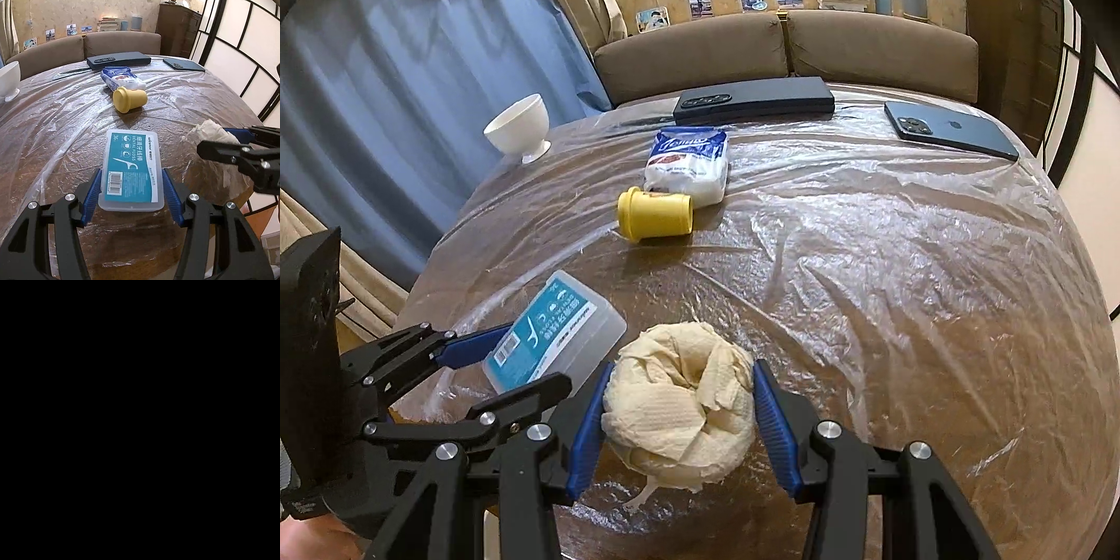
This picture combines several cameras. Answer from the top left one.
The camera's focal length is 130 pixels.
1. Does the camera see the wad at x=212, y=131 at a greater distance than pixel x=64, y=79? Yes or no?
No.
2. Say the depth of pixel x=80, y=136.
144 millimetres.
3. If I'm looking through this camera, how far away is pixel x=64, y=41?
894 millimetres.
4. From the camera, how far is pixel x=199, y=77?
300 millimetres.
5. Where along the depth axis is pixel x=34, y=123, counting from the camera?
143 millimetres.
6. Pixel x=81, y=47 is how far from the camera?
1041 millimetres.
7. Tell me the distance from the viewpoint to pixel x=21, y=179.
98 millimetres.
